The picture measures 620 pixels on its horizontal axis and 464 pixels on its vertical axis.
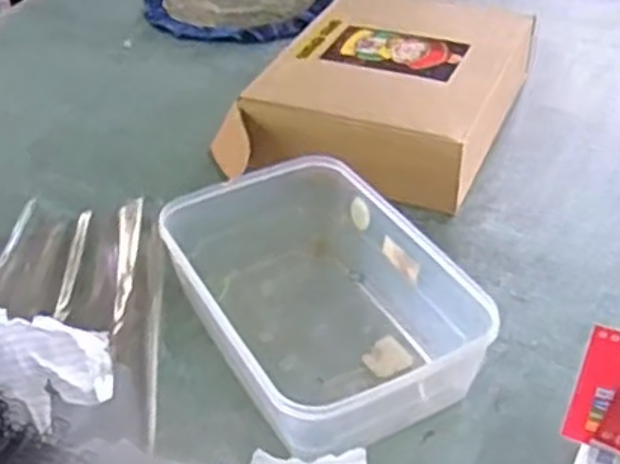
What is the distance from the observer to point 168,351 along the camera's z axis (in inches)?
24.88

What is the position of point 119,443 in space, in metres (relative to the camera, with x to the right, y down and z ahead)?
(-0.122, 0.135, 0.566)

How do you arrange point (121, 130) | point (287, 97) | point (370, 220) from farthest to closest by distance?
point (121, 130)
point (287, 97)
point (370, 220)

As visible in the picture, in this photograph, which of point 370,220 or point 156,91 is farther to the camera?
point 156,91

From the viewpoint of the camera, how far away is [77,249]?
73.0 cm

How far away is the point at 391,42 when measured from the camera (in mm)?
863

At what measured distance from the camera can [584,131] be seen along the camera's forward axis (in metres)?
0.853

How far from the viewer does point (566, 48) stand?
0.989 meters

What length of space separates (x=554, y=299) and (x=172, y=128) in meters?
0.420

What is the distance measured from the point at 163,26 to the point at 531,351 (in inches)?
26.50

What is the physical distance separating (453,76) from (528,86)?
0.143m

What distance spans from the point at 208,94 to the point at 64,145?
17.0cm

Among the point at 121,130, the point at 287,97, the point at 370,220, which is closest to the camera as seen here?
the point at 370,220

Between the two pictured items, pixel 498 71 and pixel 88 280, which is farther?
pixel 498 71

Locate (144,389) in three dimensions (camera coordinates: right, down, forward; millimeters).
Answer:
(-114, 108, 607)

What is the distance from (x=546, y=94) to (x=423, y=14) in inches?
6.00

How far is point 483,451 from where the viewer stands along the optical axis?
1.839 ft

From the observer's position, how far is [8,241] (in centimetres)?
72.7

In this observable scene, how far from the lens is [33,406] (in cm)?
56.8

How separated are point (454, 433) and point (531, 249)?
8.04 inches

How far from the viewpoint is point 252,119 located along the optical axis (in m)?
0.768

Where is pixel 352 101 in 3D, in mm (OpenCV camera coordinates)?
(37, -116, 777)

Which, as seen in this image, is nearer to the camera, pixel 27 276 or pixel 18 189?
pixel 27 276
